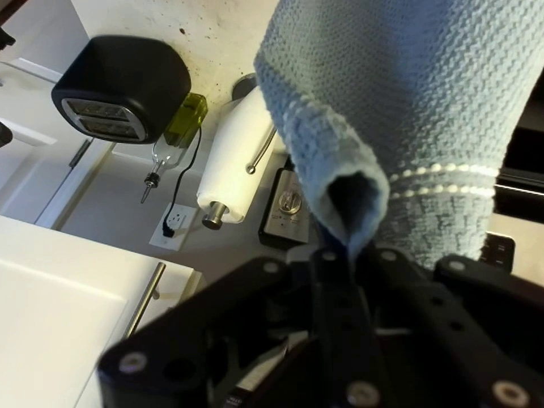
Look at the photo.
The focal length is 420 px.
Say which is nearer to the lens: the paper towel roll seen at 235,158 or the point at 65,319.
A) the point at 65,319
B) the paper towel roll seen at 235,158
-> A
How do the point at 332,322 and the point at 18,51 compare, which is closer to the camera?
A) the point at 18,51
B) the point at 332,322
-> B
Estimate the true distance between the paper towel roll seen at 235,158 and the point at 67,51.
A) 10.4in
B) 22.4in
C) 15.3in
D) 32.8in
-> D
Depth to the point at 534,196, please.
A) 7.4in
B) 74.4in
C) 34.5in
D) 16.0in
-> C
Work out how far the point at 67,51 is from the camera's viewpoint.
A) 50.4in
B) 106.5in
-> A
